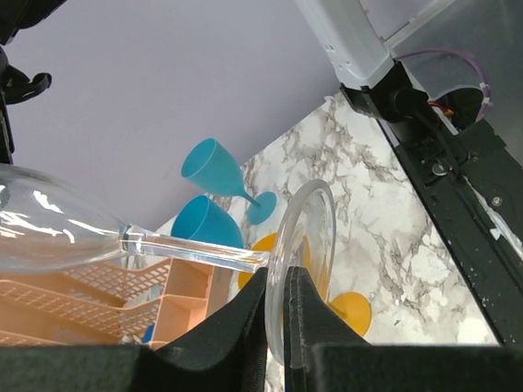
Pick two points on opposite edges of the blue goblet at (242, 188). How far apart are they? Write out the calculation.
Physical span ~ 18.4 cm
Opposite edges: (190, 152), (273, 209)
Apparent span = sqrt((273 - 190)**2 + (209 - 152)**2) = 101 px
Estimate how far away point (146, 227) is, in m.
1.075
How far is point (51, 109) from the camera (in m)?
0.804
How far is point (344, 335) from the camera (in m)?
0.084
